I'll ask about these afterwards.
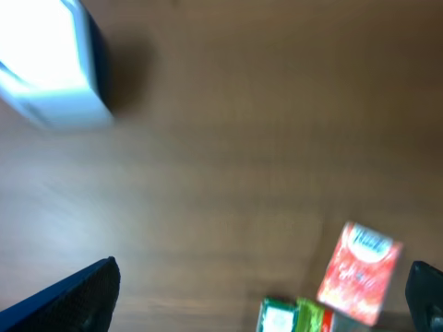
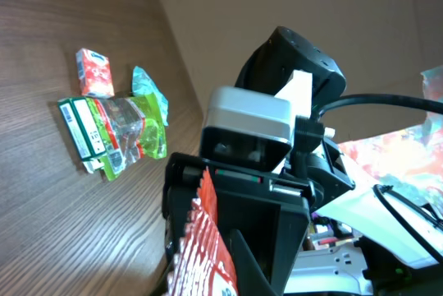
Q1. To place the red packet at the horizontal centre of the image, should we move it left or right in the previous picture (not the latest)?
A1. left

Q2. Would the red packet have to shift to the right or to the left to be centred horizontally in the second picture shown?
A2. right

